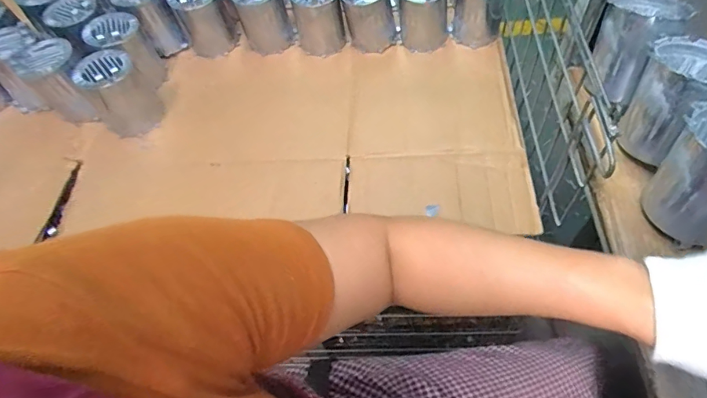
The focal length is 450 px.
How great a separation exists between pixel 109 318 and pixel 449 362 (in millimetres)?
446

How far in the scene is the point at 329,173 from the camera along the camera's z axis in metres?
0.724

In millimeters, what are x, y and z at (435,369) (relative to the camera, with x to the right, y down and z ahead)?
(100, 201, 539)

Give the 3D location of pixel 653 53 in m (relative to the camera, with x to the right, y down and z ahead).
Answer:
(0.314, -0.151, 0.430)

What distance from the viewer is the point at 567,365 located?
0.594 meters

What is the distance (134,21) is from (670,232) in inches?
33.78

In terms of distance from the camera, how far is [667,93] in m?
0.416

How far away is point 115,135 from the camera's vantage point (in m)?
0.814

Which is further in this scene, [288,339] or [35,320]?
[288,339]

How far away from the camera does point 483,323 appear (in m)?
0.916

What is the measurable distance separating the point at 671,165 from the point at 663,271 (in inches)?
6.35

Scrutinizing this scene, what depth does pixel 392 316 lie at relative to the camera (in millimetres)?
951

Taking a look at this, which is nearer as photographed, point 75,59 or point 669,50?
point 669,50

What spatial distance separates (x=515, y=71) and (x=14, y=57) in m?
0.838

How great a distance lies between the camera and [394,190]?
0.706 m

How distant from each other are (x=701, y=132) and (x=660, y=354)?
246 mm

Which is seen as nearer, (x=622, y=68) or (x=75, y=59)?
(x=622, y=68)

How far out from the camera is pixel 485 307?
0.347m

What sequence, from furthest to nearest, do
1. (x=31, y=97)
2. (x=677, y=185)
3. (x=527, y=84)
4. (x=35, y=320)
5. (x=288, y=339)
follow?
(x=31, y=97), (x=527, y=84), (x=677, y=185), (x=288, y=339), (x=35, y=320)

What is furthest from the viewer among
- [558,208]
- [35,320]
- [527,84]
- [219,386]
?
[527,84]

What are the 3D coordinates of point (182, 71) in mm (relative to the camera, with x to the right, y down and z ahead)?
(-324, -249, 904)

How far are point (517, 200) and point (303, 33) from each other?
487 millimetres

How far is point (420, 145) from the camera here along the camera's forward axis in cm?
73.4
